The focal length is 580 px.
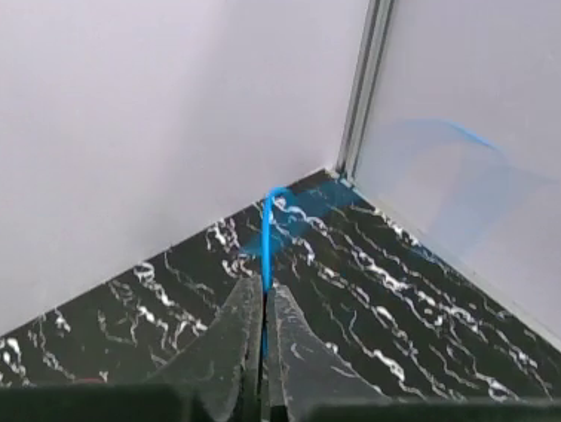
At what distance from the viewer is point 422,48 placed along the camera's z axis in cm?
84.1

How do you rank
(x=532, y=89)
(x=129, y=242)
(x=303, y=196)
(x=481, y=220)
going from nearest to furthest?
(x=532, y=89)
(x=129, y=242)
(x=481, y=220)
(x=303, y=196)

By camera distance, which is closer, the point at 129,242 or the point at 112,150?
the point at 112,150

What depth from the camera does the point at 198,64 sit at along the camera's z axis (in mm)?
700

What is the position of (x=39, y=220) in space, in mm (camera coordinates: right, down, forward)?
(-283, 11, 674)

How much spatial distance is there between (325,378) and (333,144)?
94.9 cm

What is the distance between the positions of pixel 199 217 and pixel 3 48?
16.20 inches

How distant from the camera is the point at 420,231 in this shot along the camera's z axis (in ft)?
3.100

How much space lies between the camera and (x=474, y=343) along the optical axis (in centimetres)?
79.5

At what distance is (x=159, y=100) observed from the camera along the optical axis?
691 mm

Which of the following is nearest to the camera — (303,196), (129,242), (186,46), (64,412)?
(64,412)

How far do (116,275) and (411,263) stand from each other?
441mm

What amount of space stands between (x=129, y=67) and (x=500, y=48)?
0.468m

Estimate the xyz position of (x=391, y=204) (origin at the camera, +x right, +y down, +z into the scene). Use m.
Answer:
(0.195, -0.011, 1.027)

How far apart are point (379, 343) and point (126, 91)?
0.457 meters

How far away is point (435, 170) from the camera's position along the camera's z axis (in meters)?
0.916

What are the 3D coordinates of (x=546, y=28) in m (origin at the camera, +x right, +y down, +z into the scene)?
(0.319, -0.218, 0.694)

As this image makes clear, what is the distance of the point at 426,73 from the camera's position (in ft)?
2.799

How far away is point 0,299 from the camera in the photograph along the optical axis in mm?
702

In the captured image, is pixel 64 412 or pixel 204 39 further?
pixel 204 39

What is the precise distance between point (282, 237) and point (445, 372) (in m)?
0.313

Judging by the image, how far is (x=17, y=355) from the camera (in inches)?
28.38

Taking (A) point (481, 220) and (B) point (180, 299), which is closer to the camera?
(B) point (180, 299)
